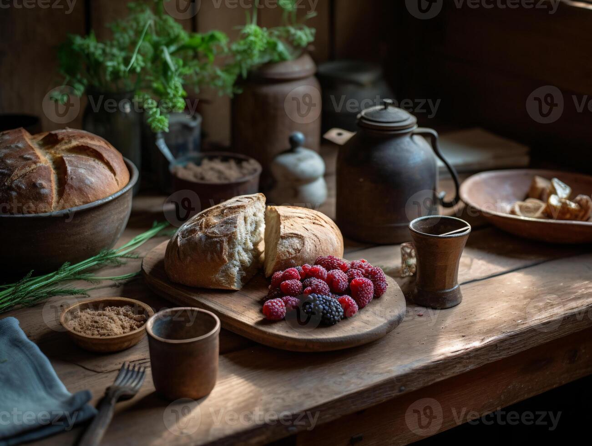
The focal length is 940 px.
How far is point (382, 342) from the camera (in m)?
1.144
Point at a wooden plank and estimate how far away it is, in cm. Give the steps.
Location: (282, 331)
Edges: (149, 286), (392, 329)
Size in pixels = √((392 - 149)² + (329 - 286)²) = 247 px
True size ≈ 29.7 cm
Distance from the camera = focal length · true size / size in pixels = 940 · 29.7 / 247 = 113.0 cm
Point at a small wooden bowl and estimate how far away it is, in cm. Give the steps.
Location: (107, 340)
Edges: (64, 328), (147, 321)
Size in pixels = √((147 - 64)² + (328 - 321)²) = 83 px
True size ≈ 9.7 cm
Distance from the camera = focal length · true size / size in pixels = 940 · 9.7 / 83 = 109.9 cm
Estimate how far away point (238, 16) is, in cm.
179.0
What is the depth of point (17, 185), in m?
1.193
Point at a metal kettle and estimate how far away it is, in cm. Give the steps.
Location: (387, 175)
Edges: (379, 243), (392, 100)
Size in pixels = √((392 - 379)² + (243 - 100)²) = 144 px
True size ≈ 20.9 cm
Distance from the camera = focal length · true size / size in pixels = 940 · 20.9 / 144 = 136.4 cm
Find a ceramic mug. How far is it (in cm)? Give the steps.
Location: (184, 352)
Edges: (183, 308), (184, 397)
Size in pixels = √((184 - 183)² + (397 - 308)²) = 89 px
True size ≈ 9.6 cm
Distance from the camera = focal length · true size / size in pixels = 940 · 9.6 / 89 = 101.4 cm
